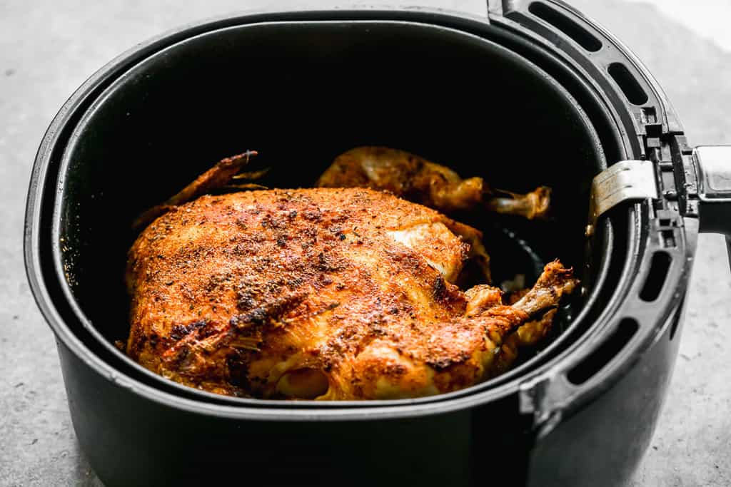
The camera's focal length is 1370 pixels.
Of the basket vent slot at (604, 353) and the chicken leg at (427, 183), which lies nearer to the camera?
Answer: The basket vent slot is nearer.
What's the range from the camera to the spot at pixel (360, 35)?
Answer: About 24.3 inches.
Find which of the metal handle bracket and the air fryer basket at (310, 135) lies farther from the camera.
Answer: The air fryer basket is further away.
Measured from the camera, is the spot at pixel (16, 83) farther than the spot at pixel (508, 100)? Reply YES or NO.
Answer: YES
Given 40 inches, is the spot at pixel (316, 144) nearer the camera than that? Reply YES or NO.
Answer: YES
